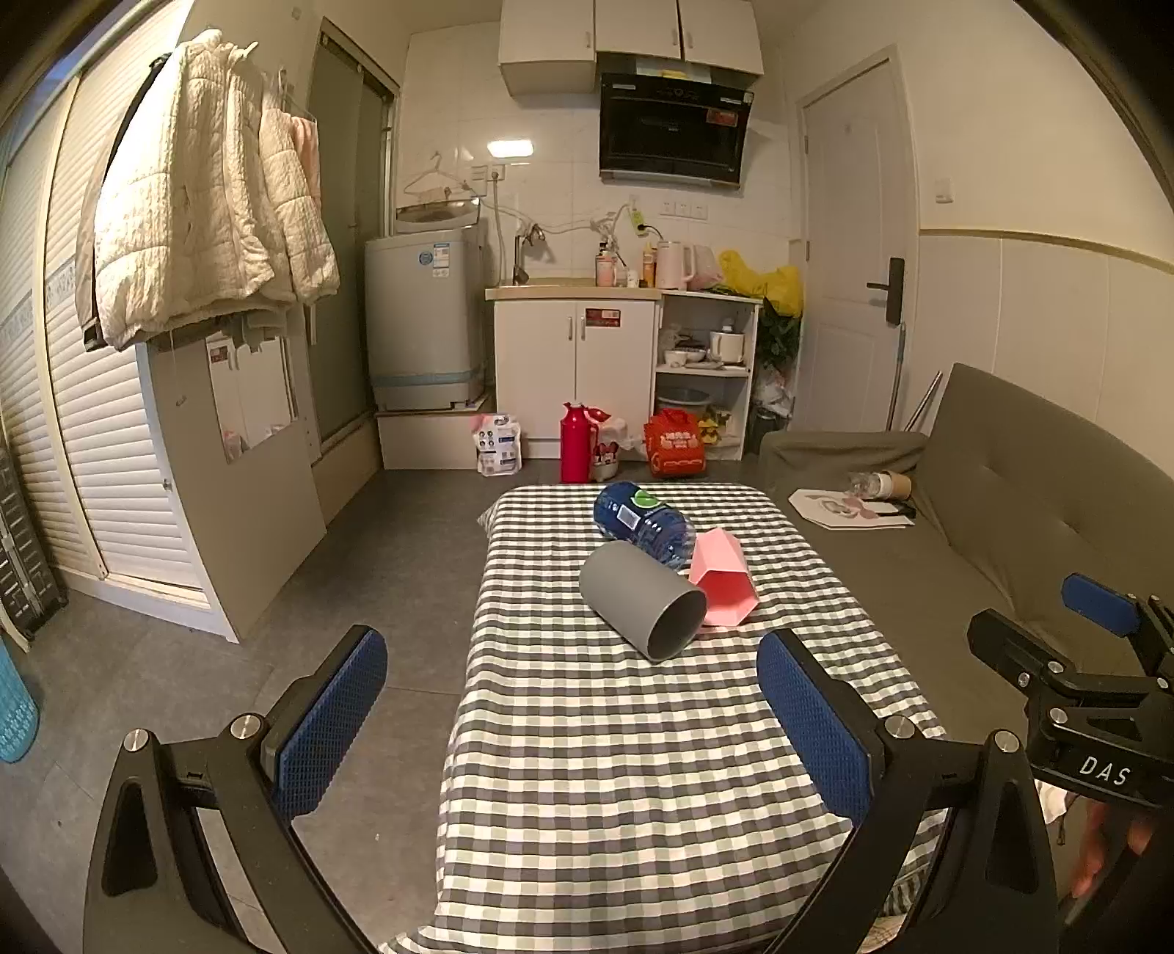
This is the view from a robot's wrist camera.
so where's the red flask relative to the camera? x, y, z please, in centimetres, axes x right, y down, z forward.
(2.7, -26.0, 168.5)
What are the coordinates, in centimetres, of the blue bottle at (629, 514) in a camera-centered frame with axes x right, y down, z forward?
(6.4, 1.4, 48.0)
